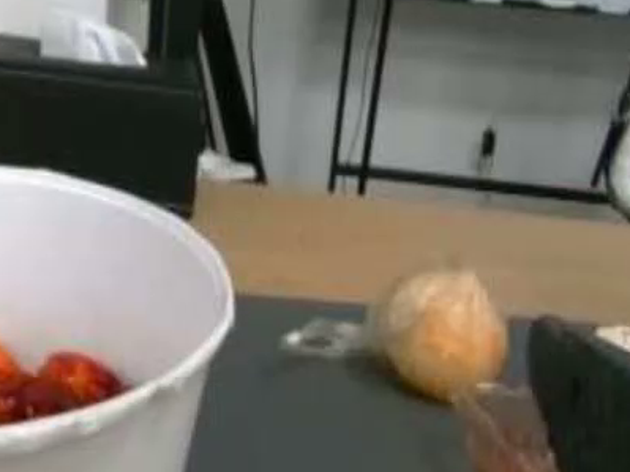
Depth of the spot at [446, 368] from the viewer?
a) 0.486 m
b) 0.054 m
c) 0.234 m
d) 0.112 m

a

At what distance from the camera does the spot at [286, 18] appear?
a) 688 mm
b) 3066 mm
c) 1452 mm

b

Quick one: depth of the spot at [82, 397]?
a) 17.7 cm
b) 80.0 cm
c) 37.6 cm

c

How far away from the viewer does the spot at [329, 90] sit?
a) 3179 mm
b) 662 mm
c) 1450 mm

a

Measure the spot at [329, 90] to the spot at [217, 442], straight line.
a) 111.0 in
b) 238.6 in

a

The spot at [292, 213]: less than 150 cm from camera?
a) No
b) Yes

b

